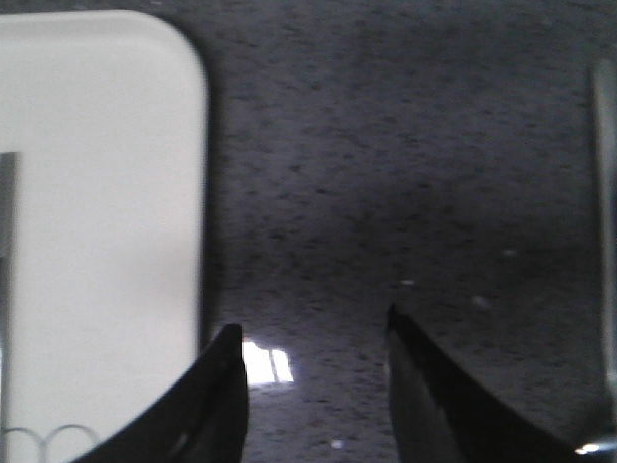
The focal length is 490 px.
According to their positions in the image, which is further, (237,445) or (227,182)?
(227,182)

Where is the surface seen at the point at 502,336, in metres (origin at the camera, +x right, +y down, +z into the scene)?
(0.077, 0.041, 0.198)

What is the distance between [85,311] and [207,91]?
100 millimetres

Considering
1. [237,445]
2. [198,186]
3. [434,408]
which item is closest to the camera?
[434,408]

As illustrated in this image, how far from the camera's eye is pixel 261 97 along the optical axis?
0.198 meters

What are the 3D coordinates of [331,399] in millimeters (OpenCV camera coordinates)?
(9, 66, 198)

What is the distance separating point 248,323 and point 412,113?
0.107 m

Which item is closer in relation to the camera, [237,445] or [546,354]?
[237,445]

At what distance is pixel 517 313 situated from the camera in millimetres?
198

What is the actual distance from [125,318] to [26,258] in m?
0.046

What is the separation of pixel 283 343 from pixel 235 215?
0.055m

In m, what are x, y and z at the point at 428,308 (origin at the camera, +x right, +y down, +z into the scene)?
(0.048, 0.031, 0.198)

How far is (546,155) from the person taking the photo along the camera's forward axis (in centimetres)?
19.8

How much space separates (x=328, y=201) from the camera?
0.650 feet

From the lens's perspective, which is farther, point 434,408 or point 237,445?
point 237,445

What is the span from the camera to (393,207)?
0.650 feet

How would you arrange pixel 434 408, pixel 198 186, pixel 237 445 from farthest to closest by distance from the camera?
pixel 198 186
pixel 237 445
pixel 434 408

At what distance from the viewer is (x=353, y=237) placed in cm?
19.8

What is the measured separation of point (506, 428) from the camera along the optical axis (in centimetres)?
7.1

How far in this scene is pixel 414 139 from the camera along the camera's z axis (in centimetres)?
19.8

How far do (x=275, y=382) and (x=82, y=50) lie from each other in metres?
0.151

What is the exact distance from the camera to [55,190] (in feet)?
0.645

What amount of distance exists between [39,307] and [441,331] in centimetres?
15.9
